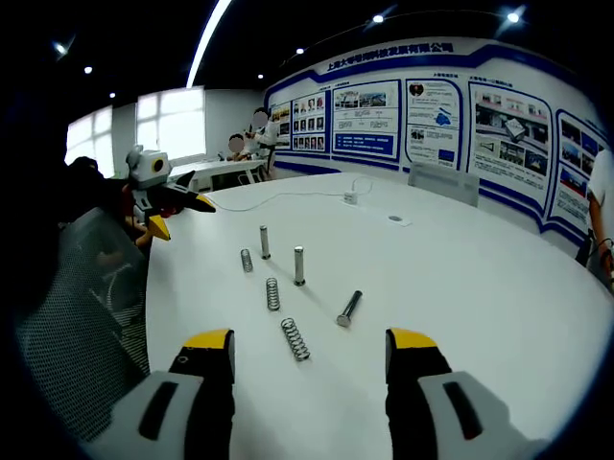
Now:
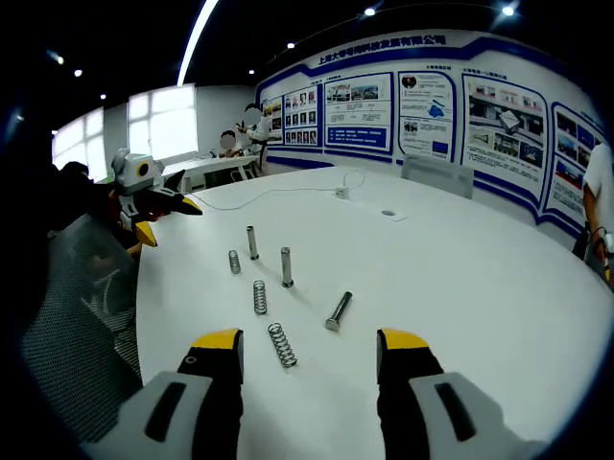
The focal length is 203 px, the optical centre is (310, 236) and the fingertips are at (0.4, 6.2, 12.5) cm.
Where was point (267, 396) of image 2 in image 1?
[278, 390]
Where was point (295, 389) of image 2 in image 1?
[307, 383]
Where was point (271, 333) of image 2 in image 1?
[283, 328]
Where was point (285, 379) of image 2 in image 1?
[297, 373]
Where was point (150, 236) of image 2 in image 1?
[163, 229]
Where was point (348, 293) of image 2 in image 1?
[358, 292]
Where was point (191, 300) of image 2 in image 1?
[202, 297]
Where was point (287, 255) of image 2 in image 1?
[300, 254]
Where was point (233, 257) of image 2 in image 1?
[245, 256]
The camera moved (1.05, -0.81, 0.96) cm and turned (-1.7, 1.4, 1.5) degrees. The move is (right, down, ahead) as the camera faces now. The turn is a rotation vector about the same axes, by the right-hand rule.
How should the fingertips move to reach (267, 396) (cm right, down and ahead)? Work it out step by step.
Same point in image 1: (278, 390)
Lens distortion: too large to triangulate
Depth by eye: about 13.8 cm
Right of the camera: about -3.9 cm
Down from the camera: about 14.5 cm
Offset = (right, down, depth) - fingertips = (-3.9, 14.5, 13.8) - (0.4, 6.2, 12.5) = (-4.3, 8.3, 1.3) cm
Between the fingers? no
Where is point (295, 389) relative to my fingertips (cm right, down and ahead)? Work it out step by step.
Same point in image 1: (307, 383)
Lens distortion: too large to triangulate
Depth by eye: about 14.6 cm
Right of the camera: about -1.4 cm
Down from the camera: about 14.0 cm
Offset = (right, down, depth) - fingertips = (-1.4, 14.0, 14.6) - (0.4, 6.2, 12.5) = (-1.8, 7.8, 2.1) cm
Between the fingers? no
